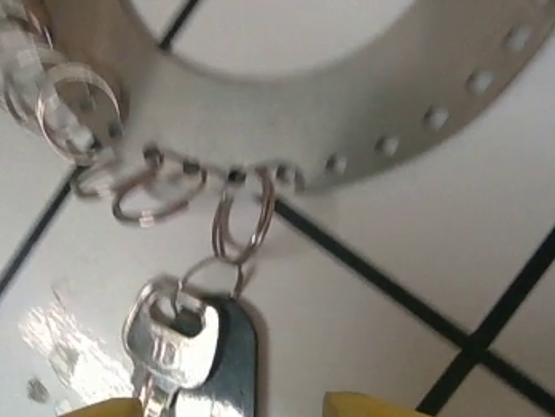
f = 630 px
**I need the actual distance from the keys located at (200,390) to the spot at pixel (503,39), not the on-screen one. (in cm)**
About 10.2 cm

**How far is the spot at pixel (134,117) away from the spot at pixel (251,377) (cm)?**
About 6.9 cm

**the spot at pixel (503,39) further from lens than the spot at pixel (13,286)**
No

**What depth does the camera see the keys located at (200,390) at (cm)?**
About 14.4 cm

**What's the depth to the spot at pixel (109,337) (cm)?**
About 15.2 cm

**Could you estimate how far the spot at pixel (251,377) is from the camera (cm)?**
About 14.0 cm

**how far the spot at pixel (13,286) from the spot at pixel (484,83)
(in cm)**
About 12.4 cm

